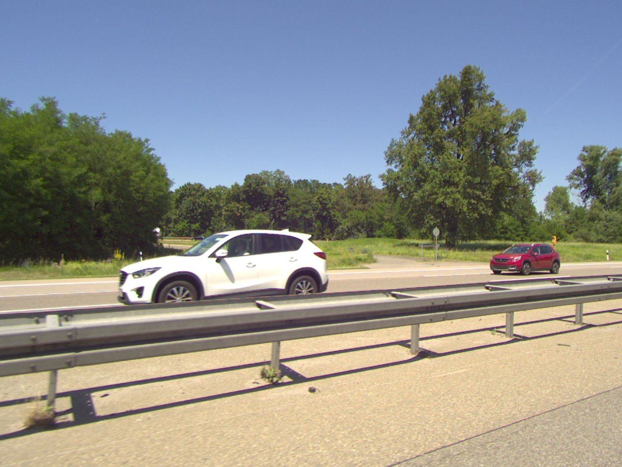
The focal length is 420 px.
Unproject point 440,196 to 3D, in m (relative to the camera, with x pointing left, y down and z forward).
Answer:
(-15.10, -4.20, 49.40)

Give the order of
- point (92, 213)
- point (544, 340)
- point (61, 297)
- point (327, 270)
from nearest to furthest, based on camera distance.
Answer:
point (544, 340), point (327, 270), point (61, 297), point (92, 213)

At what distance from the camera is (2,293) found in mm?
11447

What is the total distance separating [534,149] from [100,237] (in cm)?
5137

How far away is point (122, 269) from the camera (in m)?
22.6

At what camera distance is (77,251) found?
3913 cm

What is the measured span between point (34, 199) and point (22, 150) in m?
4.11

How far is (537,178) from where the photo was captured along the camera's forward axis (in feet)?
170

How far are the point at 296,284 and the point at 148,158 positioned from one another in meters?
48.3

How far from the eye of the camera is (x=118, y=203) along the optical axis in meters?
46.6

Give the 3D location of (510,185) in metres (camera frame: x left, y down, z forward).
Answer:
(-26.14, -5.99, 55.78)

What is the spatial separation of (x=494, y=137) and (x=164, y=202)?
44.1 meters

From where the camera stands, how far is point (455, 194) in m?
48.9

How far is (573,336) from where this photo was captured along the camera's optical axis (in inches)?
245

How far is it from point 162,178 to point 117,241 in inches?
361

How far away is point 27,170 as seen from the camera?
33.6 metres

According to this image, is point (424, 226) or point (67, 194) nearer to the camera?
point (67, 194)

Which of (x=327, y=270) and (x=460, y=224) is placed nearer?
(x=327, y=270)

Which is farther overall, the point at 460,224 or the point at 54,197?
the point at 460,224

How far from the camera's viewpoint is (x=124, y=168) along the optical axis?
45.9 meters

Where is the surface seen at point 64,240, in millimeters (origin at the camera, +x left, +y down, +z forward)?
(22875, 606, 38593)

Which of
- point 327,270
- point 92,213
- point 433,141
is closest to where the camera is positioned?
point 327,270

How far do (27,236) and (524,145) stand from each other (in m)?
54.6
